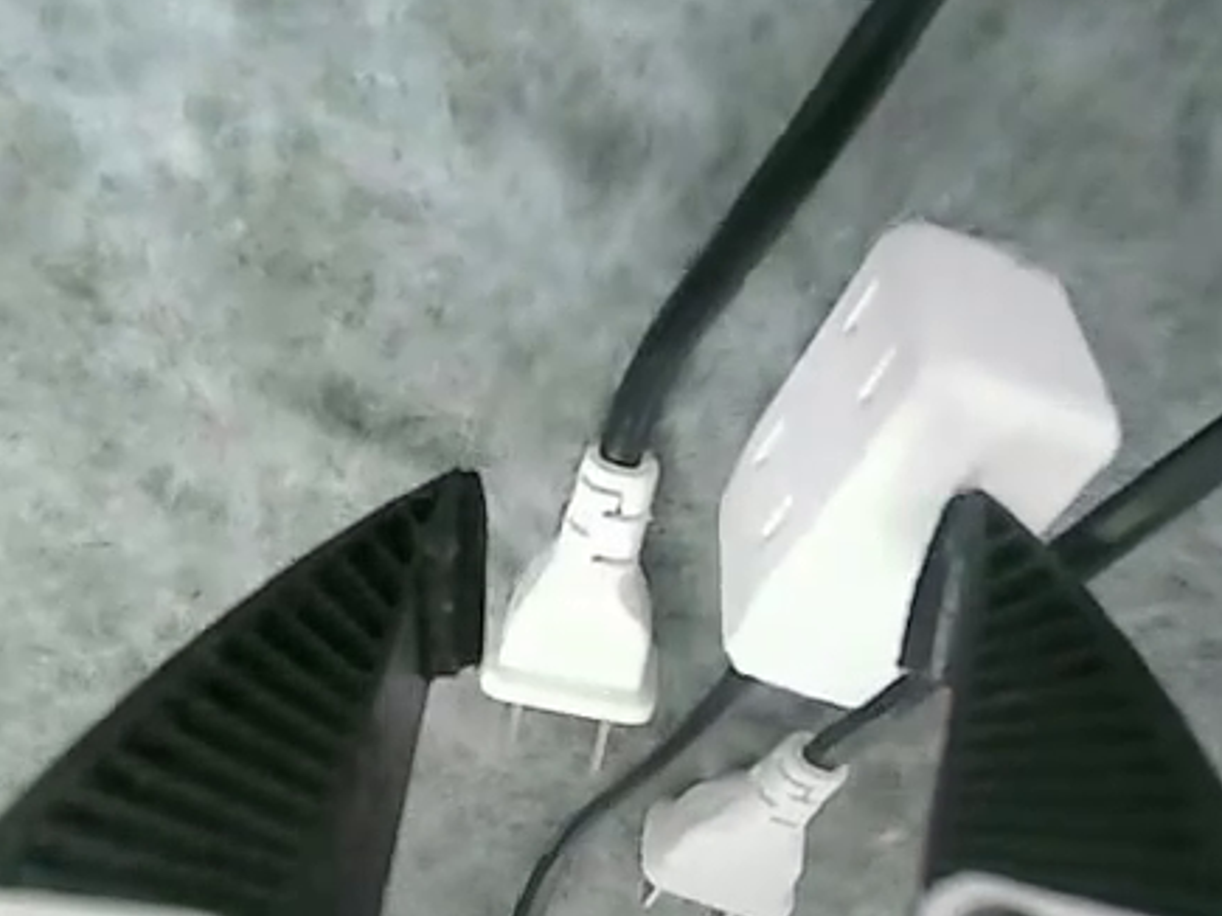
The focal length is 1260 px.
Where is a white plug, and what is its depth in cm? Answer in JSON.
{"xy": [948, 377], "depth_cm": 11.8}
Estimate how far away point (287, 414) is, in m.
0.158
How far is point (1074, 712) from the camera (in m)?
0.097
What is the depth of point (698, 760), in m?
0.189
